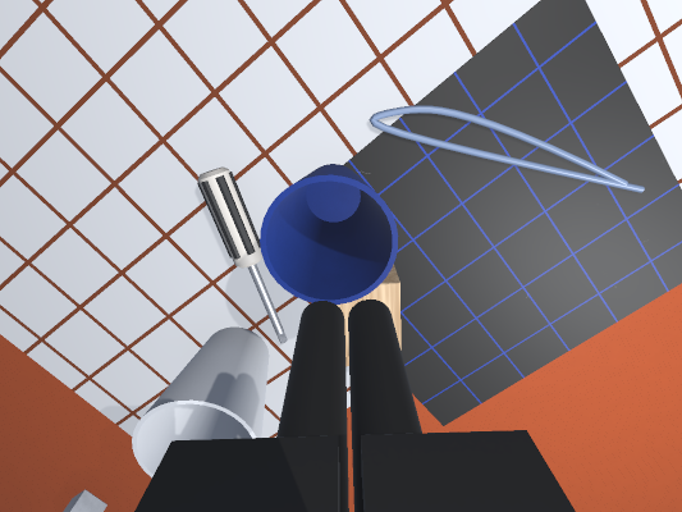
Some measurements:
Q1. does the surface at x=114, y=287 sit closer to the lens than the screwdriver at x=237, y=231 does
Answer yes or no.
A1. No

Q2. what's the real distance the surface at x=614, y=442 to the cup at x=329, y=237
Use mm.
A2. It's about 1958 mm.

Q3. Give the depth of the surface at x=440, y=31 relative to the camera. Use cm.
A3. Its depth is about 24.8 cm.

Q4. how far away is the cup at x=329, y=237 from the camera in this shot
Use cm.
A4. Roughly 26.7 cm.

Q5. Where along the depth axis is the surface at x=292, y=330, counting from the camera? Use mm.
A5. 338 mm or so.

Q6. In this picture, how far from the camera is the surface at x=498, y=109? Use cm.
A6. The depth is 26.6 cm.

